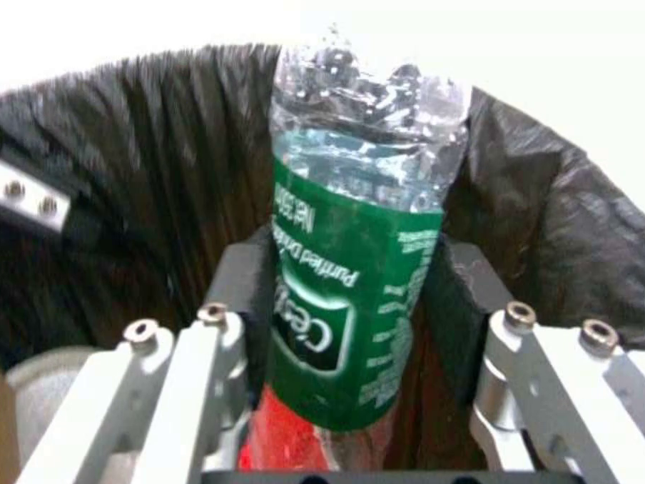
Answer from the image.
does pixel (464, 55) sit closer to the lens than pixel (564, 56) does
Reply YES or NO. NO
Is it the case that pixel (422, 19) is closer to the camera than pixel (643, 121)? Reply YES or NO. NO
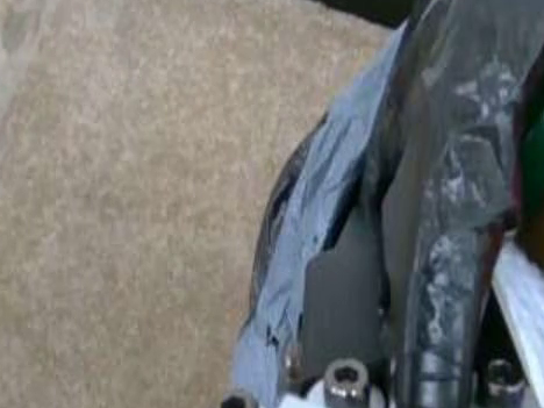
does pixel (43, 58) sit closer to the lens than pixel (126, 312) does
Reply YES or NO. NO
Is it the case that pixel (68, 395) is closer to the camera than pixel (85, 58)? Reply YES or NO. YES
